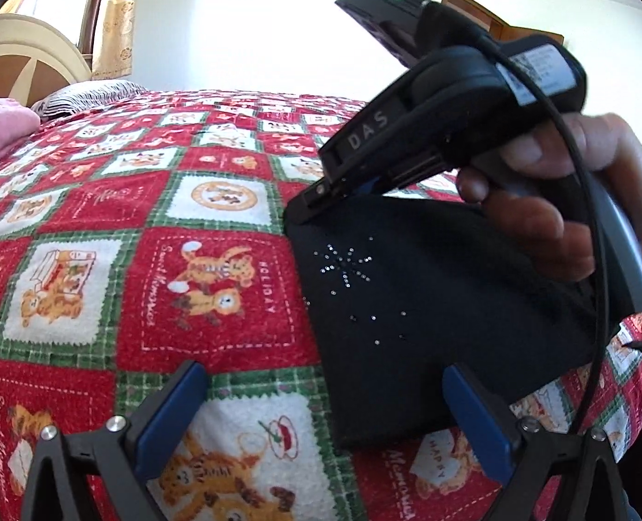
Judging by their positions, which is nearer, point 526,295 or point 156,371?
point 156,371

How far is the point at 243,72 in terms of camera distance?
6.065 feet

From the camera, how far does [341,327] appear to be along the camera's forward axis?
0.125m

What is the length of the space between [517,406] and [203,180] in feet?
0.928

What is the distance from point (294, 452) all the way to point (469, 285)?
137 mm

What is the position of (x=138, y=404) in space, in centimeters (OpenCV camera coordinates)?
(-7.2, 5.5, 8.3)

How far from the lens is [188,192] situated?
0.202 m

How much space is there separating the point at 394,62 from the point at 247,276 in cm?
266.5

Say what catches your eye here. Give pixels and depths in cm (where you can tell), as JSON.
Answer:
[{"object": "striped pillow", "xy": [91, 95]}, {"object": "black pants", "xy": [425, 328], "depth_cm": 13.0}]

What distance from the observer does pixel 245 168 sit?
267mm

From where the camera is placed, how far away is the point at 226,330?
11.8 centimetres

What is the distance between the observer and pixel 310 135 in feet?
1.549

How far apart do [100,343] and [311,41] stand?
2.491 m

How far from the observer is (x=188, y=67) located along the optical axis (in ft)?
5.517

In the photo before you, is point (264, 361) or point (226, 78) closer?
point (264, 361)

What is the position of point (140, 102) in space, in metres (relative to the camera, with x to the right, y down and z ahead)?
(-0.586, -0.532, 0.684)

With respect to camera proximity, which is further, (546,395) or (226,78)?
(226,78)

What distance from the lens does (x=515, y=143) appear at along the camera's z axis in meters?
0.083
